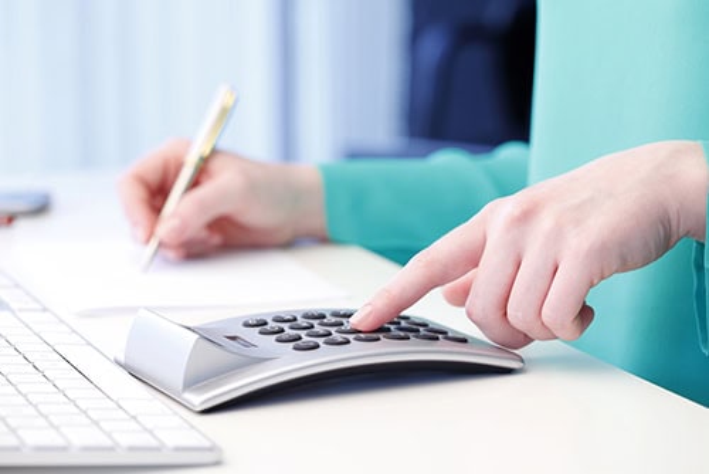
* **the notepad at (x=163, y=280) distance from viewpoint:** 103 centimeters.
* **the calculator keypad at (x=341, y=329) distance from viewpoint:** 83 centimeters.
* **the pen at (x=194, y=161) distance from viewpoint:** 111 centimeters.
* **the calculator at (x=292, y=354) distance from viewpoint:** 79 centimeters.
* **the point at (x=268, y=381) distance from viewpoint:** 78 centimeters.
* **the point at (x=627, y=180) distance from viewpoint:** 83 centimeters.
